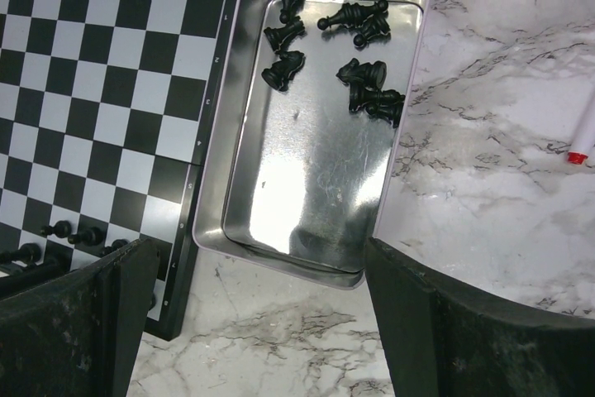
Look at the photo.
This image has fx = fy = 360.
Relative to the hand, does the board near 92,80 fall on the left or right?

left

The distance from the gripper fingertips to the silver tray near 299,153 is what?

approximately 12.9 centimetres

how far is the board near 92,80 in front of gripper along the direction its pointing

approximately 19.0 centimetres

